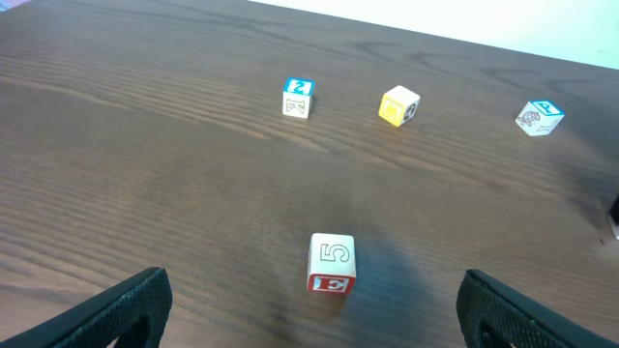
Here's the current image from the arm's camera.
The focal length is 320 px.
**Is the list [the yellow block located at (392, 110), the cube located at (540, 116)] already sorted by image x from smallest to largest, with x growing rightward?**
yes

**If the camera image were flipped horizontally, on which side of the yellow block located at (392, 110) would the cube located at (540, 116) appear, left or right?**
left

